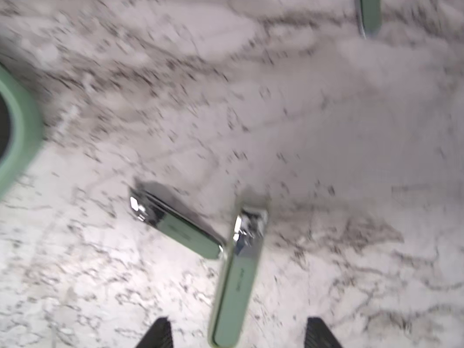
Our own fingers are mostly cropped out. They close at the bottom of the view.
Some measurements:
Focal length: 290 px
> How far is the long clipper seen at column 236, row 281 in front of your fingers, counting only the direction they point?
2.5 in
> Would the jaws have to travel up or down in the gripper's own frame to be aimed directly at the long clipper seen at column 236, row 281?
down
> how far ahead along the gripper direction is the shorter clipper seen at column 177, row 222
2.7 in
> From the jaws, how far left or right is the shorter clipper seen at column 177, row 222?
left 1.4 in
